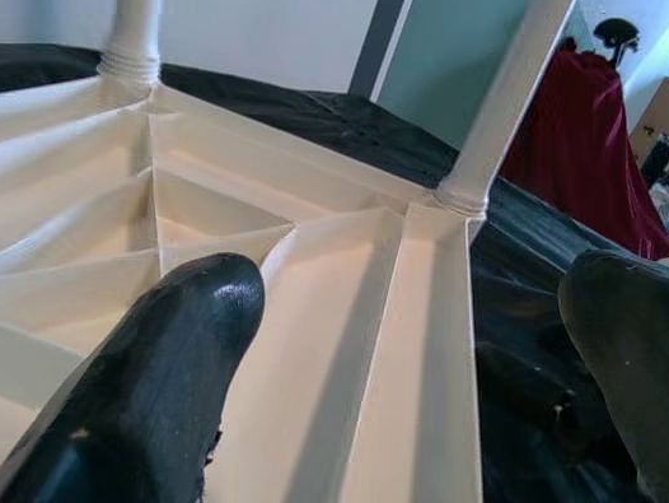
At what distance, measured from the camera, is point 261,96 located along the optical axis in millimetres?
768

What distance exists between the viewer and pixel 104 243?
26.3cm

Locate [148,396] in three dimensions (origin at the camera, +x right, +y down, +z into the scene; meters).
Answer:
(-0.022, 0.017, 0.063)

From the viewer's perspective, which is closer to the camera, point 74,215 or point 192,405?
point 192,405

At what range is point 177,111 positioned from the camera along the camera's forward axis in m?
0.422

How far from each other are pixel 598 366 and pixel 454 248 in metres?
0.256

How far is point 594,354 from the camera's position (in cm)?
9.4

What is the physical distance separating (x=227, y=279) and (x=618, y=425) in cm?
7.2

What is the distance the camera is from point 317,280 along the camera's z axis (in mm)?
276

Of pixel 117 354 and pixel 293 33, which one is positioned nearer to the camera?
pixel 117 354

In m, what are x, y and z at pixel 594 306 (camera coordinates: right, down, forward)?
(0.047, 0.010, 0.091)

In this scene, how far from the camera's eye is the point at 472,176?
363mm

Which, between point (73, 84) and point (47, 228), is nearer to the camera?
point (47, 228)

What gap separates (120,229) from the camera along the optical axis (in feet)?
0.897

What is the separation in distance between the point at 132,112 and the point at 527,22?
0.955 ft

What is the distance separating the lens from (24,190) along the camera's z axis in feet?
0.917
